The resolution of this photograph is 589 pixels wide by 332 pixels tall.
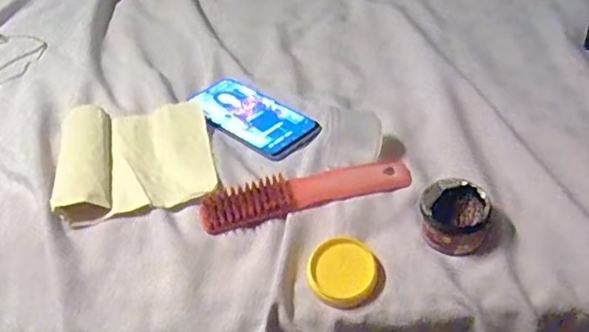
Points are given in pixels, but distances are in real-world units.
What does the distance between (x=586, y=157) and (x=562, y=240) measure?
11.8cm

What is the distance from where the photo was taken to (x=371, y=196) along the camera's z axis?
0.50m

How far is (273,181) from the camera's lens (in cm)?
49.6

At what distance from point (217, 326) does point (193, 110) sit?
259 mm

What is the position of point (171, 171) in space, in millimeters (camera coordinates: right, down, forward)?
(-119, 5, 531)

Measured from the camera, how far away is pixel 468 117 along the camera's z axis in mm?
566

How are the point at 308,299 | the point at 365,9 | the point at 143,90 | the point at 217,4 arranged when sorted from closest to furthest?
the point at 308,299 < the point at 143,90 < the point at 365,9 < the point at 217,4

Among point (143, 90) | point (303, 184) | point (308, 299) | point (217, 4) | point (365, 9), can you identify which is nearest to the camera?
point (308, 299)

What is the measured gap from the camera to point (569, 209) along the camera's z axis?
1.579 feet

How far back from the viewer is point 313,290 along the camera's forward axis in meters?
0.44

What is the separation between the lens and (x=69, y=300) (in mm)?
453

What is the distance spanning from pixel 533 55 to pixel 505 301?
38.8 centimetres

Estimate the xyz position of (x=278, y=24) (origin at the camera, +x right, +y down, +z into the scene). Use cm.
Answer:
(-2.3, -20.2, 78.6)

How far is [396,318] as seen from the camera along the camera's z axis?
1.422 feet

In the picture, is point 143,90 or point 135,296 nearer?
point 135,296

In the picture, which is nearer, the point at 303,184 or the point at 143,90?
the point at 303,184

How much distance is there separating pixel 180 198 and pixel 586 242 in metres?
0.35

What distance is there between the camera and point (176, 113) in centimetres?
60.1

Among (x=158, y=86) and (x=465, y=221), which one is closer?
(x=465, y=221)

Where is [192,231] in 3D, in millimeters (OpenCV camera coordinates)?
(-90, 58, 484)

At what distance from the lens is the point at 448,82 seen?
0.62m

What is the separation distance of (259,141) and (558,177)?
0.957 ft

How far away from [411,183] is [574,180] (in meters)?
0.15
